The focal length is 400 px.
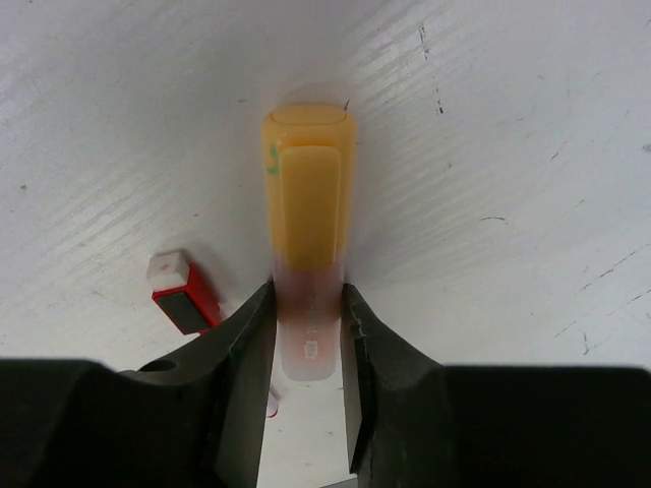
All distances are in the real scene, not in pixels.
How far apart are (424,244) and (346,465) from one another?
0.696 ft

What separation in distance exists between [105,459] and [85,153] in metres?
0.09

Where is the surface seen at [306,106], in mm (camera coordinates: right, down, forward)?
(-5, -37, 102)

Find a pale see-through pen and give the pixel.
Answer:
(306, 346)

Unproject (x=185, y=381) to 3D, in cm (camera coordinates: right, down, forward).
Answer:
(-2.2, 2.1, 6.2)

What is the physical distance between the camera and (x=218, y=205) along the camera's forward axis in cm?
12.2

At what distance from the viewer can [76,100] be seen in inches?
3.80

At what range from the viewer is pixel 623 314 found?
7.24 inches

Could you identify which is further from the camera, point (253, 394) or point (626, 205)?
point (626, 205)

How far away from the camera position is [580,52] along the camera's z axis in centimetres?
10.0

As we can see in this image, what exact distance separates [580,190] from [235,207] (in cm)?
11.3

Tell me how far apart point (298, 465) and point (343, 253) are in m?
0.21

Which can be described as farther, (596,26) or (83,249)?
(83,249)

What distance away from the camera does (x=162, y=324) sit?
6.19 inches

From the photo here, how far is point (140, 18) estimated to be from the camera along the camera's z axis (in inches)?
3.40

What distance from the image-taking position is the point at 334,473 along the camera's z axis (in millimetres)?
292

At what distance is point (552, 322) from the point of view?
183mm

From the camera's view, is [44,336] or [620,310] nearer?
[44,336]
